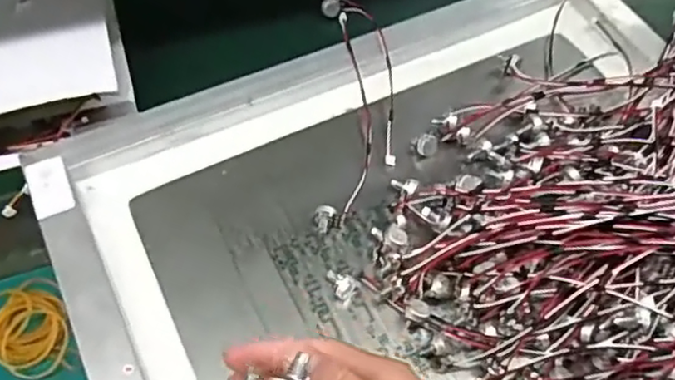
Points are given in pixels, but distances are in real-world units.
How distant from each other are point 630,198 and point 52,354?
0.393 metres

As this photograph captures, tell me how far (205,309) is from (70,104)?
0.208 meters

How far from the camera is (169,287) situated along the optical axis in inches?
17.44

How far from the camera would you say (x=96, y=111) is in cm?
53.5

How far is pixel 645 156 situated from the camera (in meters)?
0.453

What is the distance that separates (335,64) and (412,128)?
8.3 cm

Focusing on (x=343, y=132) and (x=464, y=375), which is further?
(x=343, y=132)

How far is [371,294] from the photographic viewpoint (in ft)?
1.426

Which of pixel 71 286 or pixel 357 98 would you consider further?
pixel 357 98

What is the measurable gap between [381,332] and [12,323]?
0.790ft

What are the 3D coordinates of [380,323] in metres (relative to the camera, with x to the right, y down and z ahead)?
(0.029, 0.090, 0.423)

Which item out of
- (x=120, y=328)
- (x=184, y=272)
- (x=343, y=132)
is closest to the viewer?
(x=120, y=328)

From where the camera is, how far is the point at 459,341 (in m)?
0.416

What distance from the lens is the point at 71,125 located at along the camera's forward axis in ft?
1.671

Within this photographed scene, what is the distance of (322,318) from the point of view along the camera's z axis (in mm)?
427

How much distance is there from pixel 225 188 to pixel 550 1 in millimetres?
338

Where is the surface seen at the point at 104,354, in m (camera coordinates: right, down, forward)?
(-0.142, 0.101, 0.391)

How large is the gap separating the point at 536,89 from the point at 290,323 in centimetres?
27.3

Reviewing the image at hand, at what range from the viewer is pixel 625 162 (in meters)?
0.458

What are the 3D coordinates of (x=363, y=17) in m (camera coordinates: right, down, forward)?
(0.024, -0.152, 0.562)

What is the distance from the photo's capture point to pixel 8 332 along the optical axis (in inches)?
16.44

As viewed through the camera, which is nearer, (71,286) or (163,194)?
(71,286)

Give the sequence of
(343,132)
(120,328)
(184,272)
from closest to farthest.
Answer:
(120,328)
(184,272)
(343,132)
